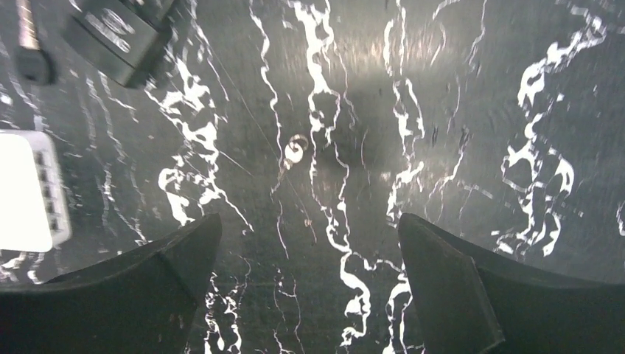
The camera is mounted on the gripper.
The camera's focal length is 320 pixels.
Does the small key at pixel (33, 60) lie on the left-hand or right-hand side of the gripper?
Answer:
left
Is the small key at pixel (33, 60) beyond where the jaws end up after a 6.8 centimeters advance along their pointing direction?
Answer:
yes
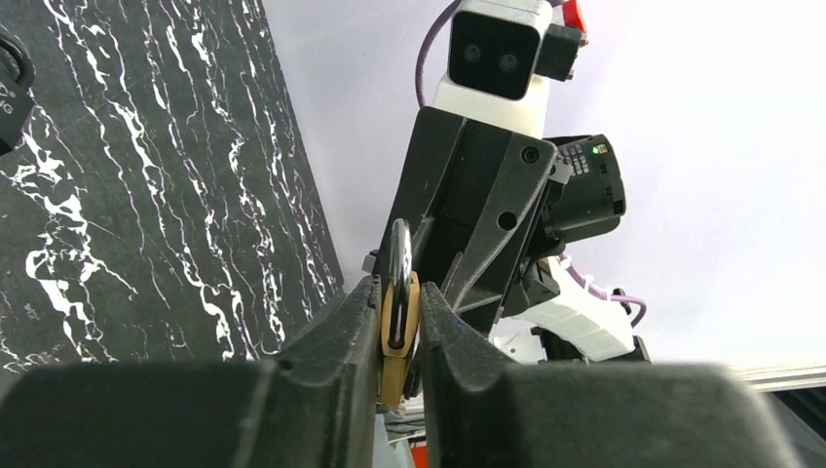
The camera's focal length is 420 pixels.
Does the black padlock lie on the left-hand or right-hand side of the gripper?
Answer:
left
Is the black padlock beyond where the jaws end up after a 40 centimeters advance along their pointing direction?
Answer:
no
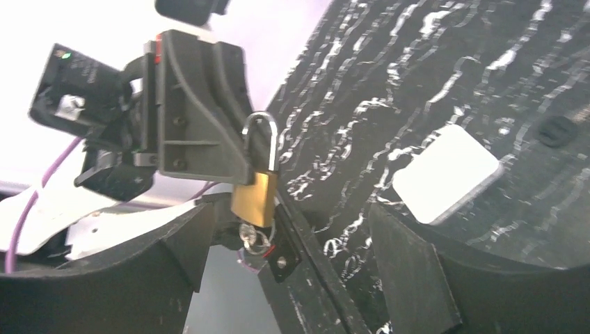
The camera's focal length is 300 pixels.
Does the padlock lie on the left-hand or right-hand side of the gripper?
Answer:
left
